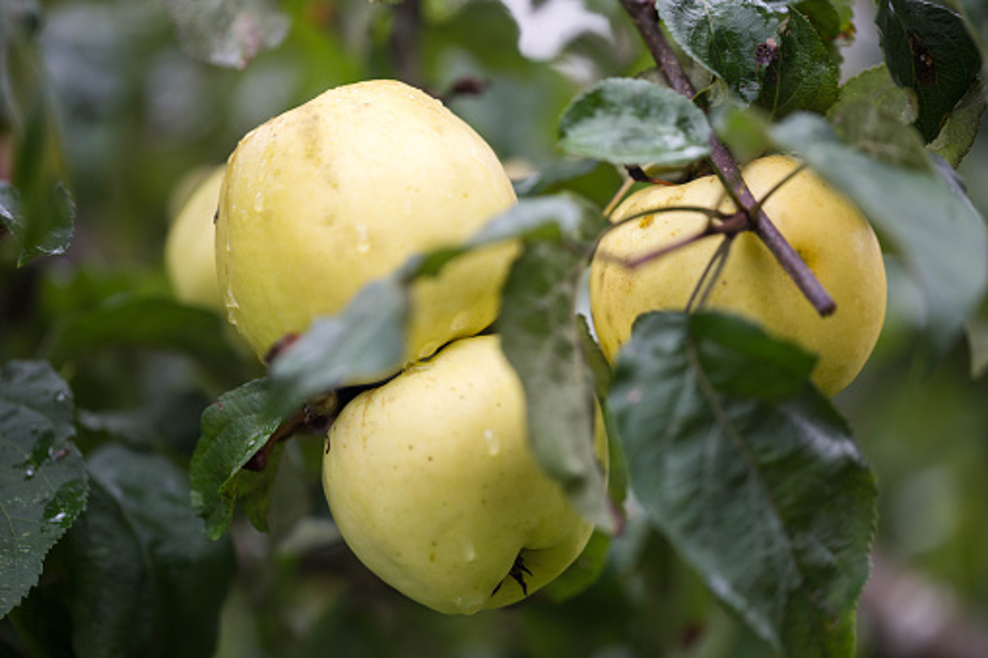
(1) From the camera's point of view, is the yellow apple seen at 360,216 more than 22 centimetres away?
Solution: yes
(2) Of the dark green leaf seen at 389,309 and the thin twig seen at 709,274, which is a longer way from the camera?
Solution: It's the thin twig.
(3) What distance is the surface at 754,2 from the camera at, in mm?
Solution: That's 401 millimetres.
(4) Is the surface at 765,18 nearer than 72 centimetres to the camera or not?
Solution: yes
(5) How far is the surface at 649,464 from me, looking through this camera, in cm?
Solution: The depth is 34.3 centimetres.
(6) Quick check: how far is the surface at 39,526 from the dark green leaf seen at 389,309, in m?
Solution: About 0.158 metres apart.
